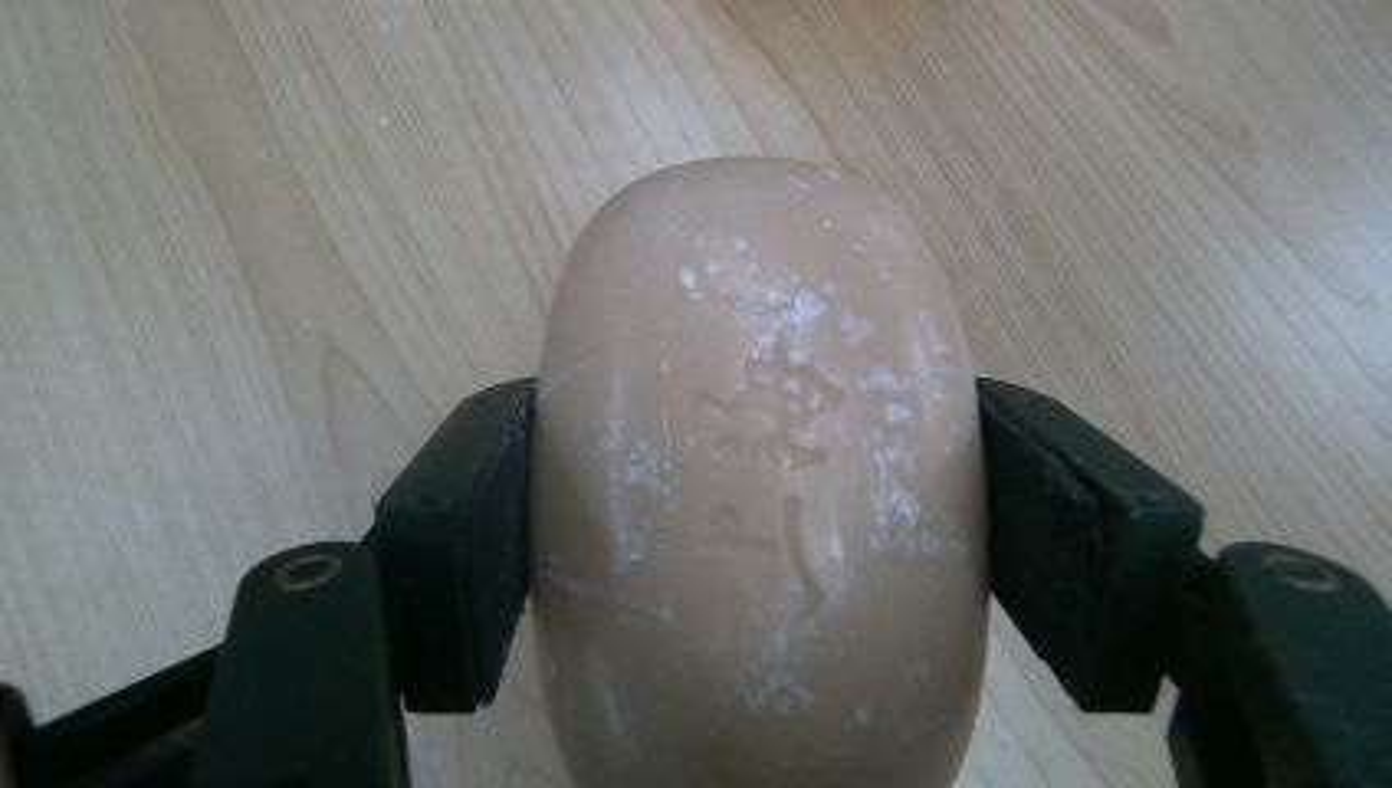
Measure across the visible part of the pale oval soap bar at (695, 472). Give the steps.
True span ≈ 4.9 cm
Opposite edges: (533, 472), (983, 472)
Span in pixels = 983 - 533 = 450 px
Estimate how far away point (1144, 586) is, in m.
0.066
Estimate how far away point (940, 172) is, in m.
0.174
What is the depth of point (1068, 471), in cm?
7.2
